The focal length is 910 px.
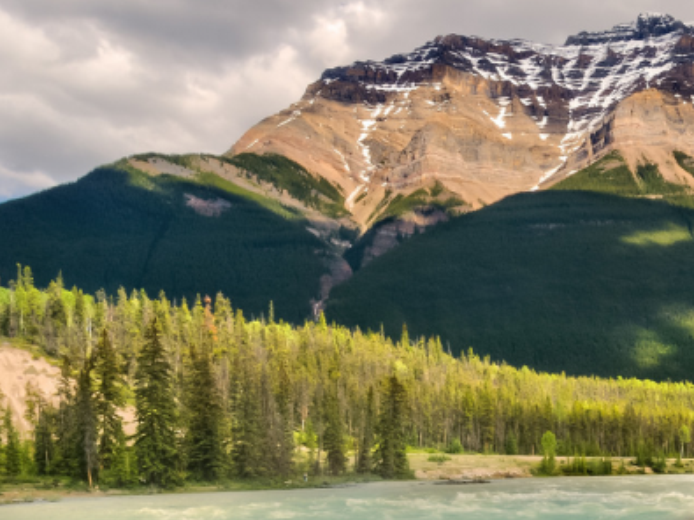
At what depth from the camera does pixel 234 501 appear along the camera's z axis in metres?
65.1

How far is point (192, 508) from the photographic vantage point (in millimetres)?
56821

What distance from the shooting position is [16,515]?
56243mm

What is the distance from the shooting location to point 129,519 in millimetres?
49010
